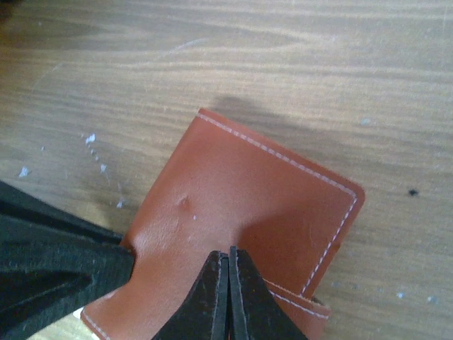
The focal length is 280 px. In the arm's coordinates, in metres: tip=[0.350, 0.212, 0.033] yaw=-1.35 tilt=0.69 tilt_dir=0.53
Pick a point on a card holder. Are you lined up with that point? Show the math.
Card holder: pixel (233, 184)
Where the gripper would land if lowered vertically: (242, 258)
Gap right in the image ~ 0.000 m
Gap up in the image ~ 0.030 m
Image right, in the arm's axes = (cos(yaw), sin(yaw)) = (cos(-1.35), sin(-1.35)) = (0.219, -0.976)
Image up, in the arm's axes = (-sin(yaw), cos(yaw)) = (0.976, 0.219)
Move = gap right * image right + gap up * image up = 0.000 * (0.219, -0.976) + 0.030 * (0.976, 0.219) = (0.029, 0.007) m
Target = tip + move = (0.350, 0.212) + (0.029, 0.007) = (0.379, 0.219) m
Length of the move = sqrt(0.029**2 + 0.007**2) = 0.030 m
Lined up (within 0.02 m)? 0.030 >= 0.02, so no
